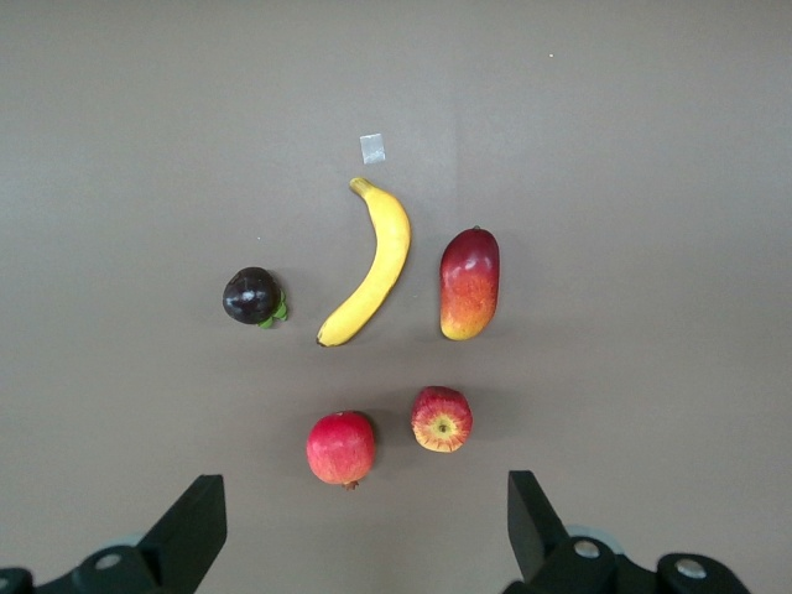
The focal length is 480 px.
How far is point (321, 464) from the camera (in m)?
0.518
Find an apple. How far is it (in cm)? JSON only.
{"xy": [441, 411], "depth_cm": 51.2}
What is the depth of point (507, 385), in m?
0.565
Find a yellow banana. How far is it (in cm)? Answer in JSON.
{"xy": [344, 322], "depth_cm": 52.3}
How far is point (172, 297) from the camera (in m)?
0.557
